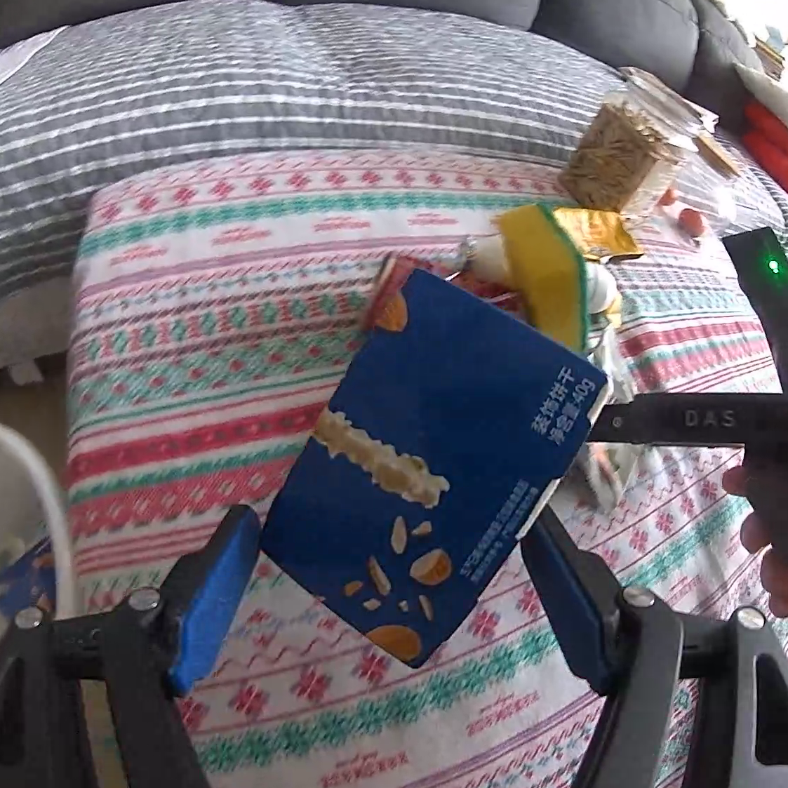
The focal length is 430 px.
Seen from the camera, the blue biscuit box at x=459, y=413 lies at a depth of ten centimetres.
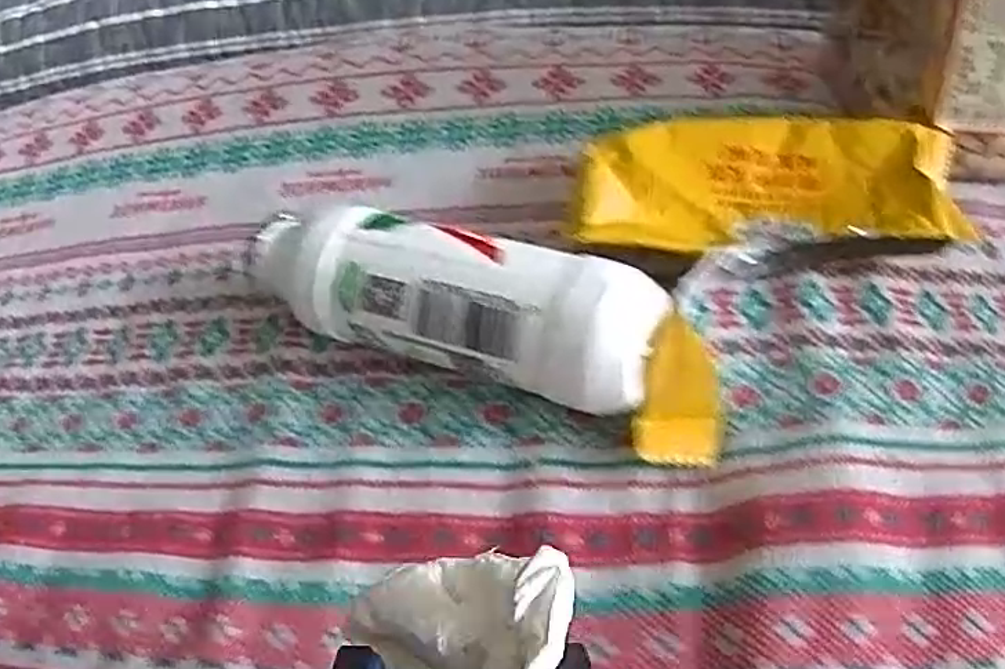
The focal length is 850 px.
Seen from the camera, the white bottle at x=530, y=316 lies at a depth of nineteen centimetres.
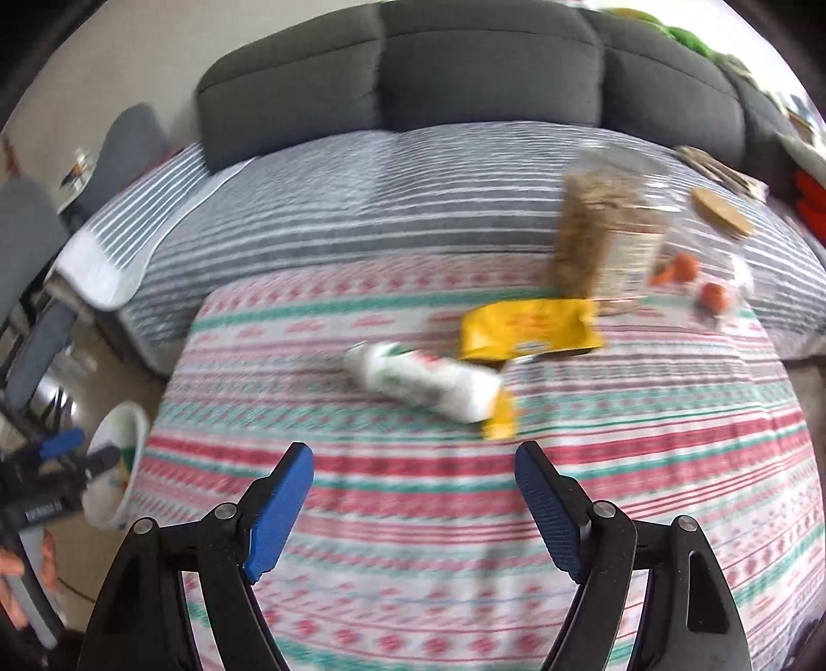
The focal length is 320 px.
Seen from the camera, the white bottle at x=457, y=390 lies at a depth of twenty centimetres.
